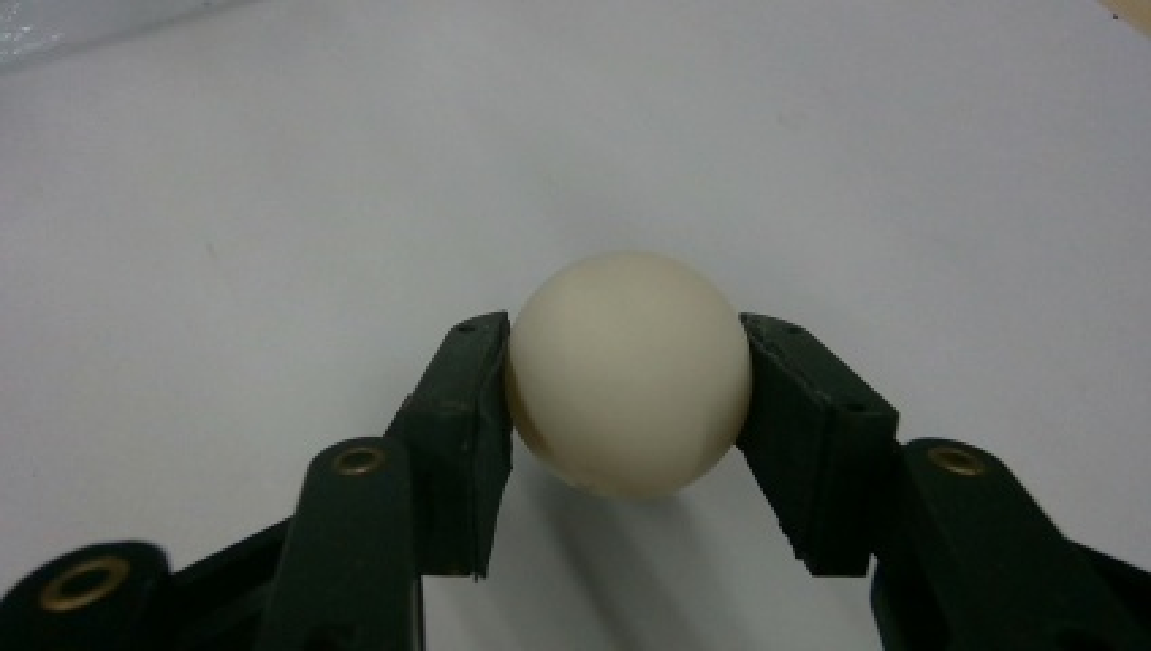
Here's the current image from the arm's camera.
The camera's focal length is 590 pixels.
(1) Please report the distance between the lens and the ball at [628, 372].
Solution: around 7.9 cm
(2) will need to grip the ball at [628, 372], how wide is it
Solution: around 3.5 cm
